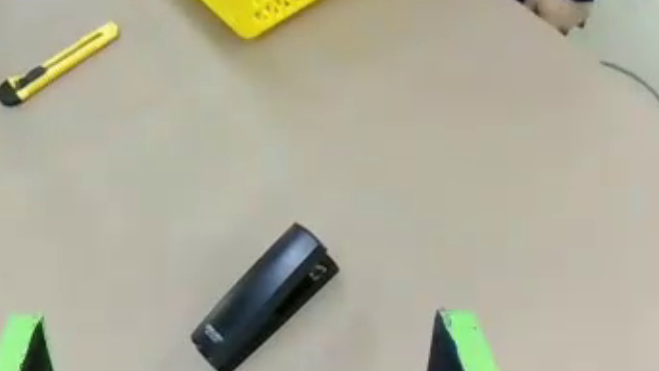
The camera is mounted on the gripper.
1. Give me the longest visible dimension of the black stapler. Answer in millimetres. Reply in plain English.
It's 113 millimeters long.
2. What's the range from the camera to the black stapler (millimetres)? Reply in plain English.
The camera is 470 millimeters from the black stapler.
